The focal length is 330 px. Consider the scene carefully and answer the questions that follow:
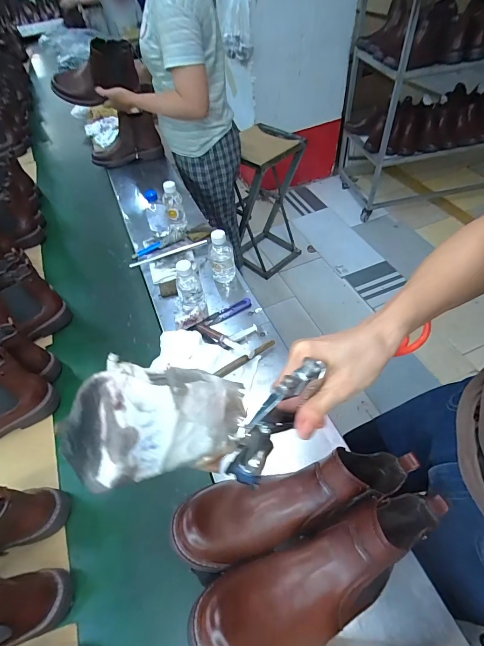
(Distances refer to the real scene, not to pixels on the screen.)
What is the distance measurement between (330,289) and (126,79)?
4.444ft

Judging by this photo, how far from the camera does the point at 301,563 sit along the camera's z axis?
0.350 meters

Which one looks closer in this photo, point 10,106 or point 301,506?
point 301,506

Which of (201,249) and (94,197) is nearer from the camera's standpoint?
(201,249)

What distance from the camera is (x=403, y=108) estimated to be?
2.087 metres

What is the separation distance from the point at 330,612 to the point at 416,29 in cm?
220.2

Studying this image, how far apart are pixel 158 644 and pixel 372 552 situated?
0.363 meters

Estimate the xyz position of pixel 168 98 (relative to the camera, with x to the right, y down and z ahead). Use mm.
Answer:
(-239, -727, 1075)

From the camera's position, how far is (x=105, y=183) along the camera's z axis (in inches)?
49.46

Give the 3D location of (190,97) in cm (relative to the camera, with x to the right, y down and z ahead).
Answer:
(-16.8, -73.3, 107.7)

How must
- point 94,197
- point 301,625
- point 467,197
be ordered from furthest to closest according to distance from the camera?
point 467,197 → point 94,197 → point 301,625

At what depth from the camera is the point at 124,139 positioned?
4.164 feet

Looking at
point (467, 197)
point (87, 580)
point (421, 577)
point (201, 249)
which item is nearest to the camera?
point (421, 577)

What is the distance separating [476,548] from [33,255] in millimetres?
1231

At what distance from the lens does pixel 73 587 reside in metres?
0.508

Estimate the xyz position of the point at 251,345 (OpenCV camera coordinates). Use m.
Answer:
(0.021, 0.048, 0.713)

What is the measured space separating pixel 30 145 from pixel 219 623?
6.441 feet

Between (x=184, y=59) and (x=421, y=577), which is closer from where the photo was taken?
(x=421, y=577)

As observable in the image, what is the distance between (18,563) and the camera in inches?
20.58

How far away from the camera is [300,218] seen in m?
2.344

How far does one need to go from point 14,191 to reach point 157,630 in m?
1.149

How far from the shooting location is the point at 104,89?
3.508 feet

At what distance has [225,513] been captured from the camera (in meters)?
0.381
